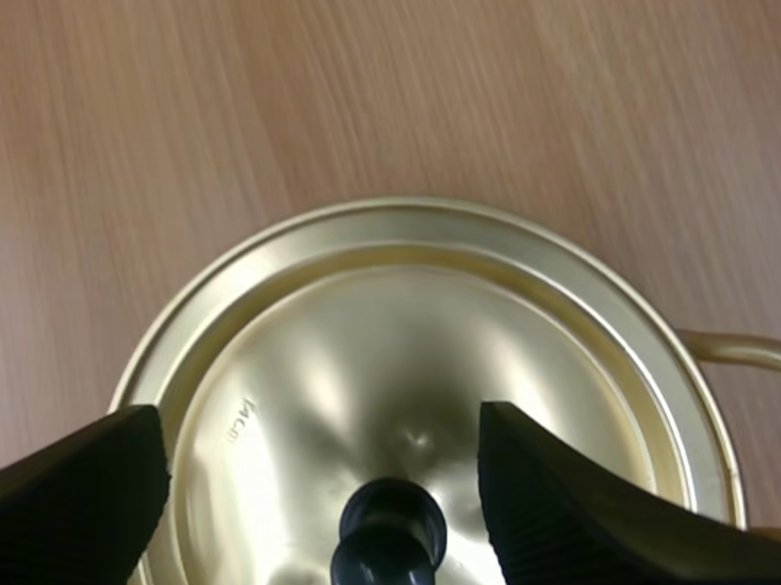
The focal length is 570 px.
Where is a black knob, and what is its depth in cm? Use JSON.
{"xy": [389, 553], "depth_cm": 12.7}
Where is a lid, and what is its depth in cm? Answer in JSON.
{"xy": [328, 362], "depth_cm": 16.4}
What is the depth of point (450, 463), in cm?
15.8
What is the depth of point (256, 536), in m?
0.163
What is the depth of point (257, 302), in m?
0.163
